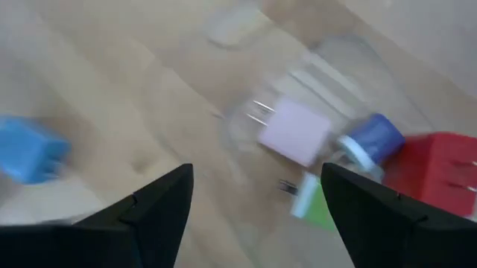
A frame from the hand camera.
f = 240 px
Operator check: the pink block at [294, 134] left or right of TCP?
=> Right.
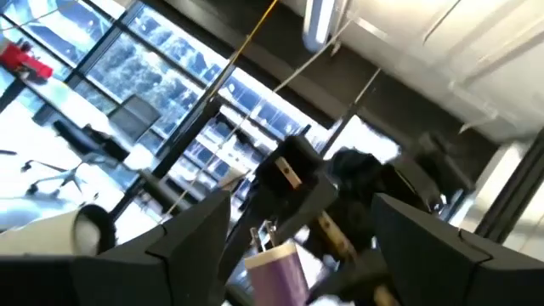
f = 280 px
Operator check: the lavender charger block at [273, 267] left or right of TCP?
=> Left.
